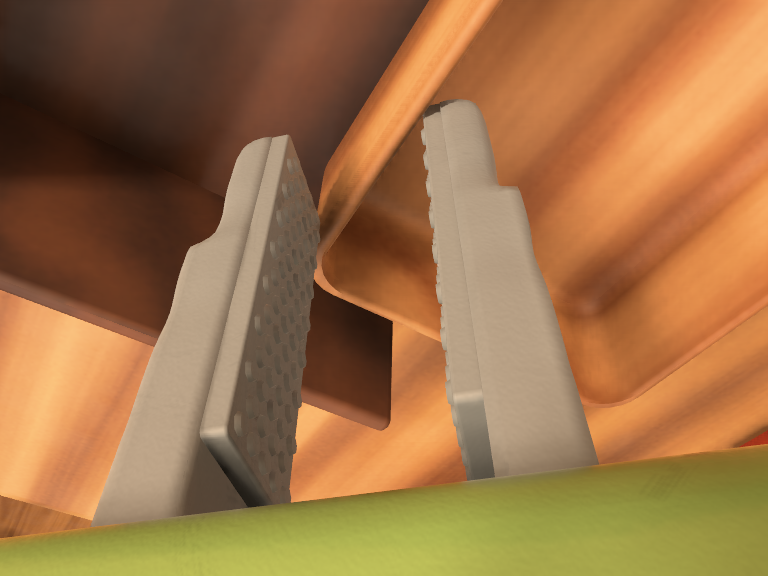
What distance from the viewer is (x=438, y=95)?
154 millimetres

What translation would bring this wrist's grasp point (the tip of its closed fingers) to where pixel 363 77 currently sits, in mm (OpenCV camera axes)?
(-2, -17, 16)

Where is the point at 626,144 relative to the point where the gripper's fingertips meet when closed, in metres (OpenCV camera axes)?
(0.063, -0.002, 0.019)

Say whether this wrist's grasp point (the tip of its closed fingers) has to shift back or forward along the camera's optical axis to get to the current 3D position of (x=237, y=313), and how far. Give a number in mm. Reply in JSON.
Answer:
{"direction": "back", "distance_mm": 53}

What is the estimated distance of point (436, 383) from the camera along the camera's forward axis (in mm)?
243

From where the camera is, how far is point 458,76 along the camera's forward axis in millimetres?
151

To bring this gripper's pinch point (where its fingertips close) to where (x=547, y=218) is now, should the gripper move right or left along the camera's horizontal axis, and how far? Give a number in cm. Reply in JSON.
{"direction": "right", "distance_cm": 4.8}

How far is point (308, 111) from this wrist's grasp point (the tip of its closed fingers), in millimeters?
29

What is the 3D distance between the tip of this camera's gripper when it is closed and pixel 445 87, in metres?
0.025

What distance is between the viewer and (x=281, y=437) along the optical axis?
9.2 cm

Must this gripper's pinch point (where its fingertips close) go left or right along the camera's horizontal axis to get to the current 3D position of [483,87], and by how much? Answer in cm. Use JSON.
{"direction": "right", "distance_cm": 2.7}

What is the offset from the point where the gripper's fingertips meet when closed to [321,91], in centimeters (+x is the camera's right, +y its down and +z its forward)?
(-1.2, -1.5, 1.9)

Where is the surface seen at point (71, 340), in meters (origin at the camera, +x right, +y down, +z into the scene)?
(-0.111, 0.019, 0.233)

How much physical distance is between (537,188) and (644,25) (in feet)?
0.149

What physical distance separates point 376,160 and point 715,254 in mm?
94

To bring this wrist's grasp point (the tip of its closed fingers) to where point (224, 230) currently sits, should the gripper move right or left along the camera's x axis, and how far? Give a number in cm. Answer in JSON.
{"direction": "left", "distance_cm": 2.2}

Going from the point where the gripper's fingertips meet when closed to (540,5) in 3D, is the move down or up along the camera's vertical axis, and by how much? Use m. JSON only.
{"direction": "up", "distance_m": 0.027}

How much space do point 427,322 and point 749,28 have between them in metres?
0.096

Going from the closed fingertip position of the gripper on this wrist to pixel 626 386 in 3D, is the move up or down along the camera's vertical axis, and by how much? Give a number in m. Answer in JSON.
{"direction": "down", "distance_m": 0.060}

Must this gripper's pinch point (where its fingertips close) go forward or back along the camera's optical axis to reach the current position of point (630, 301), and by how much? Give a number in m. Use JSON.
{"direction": "forward", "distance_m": 0.042}
